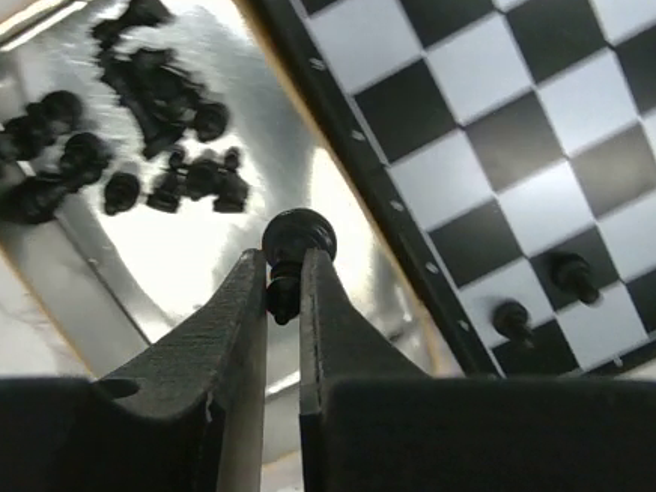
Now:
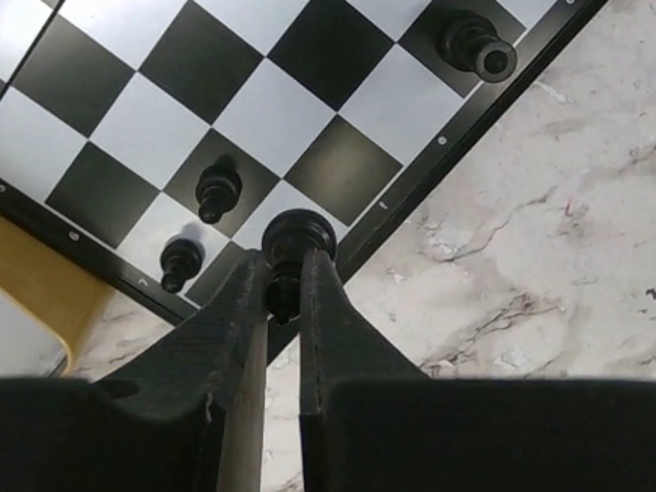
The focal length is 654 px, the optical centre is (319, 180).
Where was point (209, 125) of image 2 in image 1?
[596, 222]
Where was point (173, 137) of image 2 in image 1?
[562, 221]
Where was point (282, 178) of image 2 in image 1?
[623, 282]
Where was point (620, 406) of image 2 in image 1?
on the gripper
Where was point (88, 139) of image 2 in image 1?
[495, 195]
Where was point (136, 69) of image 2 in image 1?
[569, 160]
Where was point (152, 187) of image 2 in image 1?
[520, 252]
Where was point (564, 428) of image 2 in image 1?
on the gripper
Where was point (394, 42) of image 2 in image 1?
out of view
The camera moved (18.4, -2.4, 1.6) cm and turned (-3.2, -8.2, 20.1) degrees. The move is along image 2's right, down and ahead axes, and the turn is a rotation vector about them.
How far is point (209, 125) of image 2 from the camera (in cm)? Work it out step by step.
In image 1: (596, 222)
Lens distortion: small
With the camera's turn undone = (596, 222) rotated by (3.2, 8.2, -20.1) degrees = (704, 65)
Parallax in x = 704 - 209 = 495 px
Pixels from centre = 704 - 319 = 385 px
Depth = (focal length * move right - pixels from centre * move ahead) / parallax = (654 * 18.4 - 385 * 1.6) / 495 = (12033.6 - 616) / 495 = 11417.6 / 495 = 23.1 cm
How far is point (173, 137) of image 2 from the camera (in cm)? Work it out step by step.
In image 1: (562, 221)
Lens distortion: small
With the camera's turn undone = (562, 221) rotated by (3.2, 8.2, -20.1) degrees = (667, 78)
Parallax in x = 667 - 173 = 494 px
Pixels from centre = 667 - 319 = 348 px
Depth = (focal length * move right - pixels from centre * move ahead) / parallax = (654 * 18.4 - 348 * 1.6) / 494 = (12033.6 - 556.8) / 494 = 11476.8 / 494 = 23.2 cm
